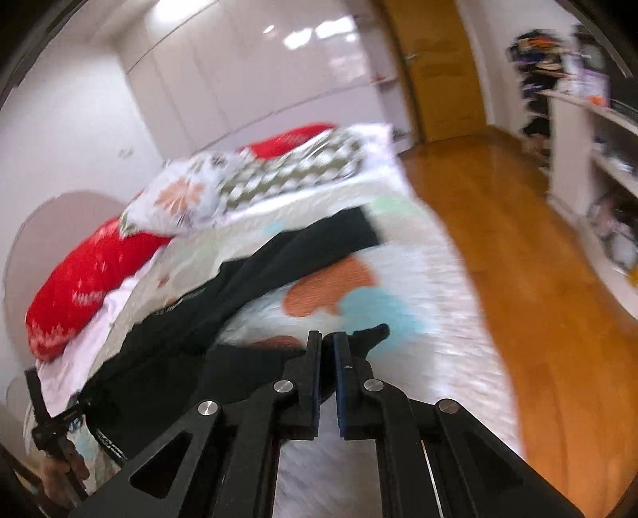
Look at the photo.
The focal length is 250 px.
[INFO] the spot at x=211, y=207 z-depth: 27.6 inches
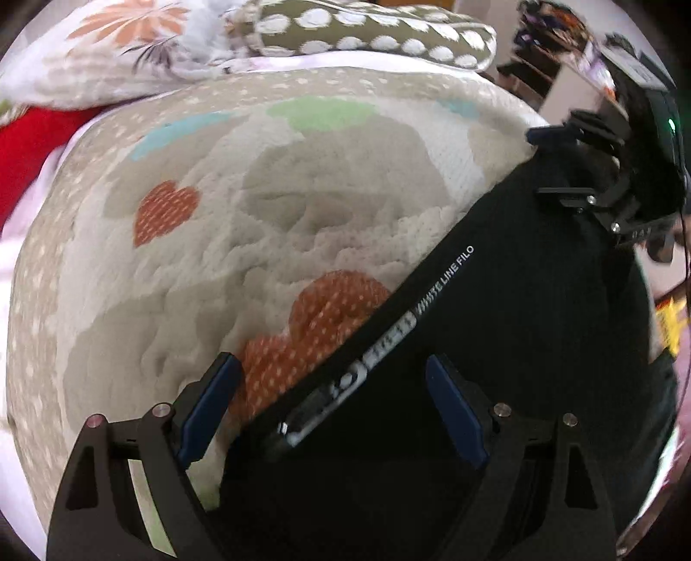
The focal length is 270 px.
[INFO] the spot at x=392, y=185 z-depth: 5.8 inches
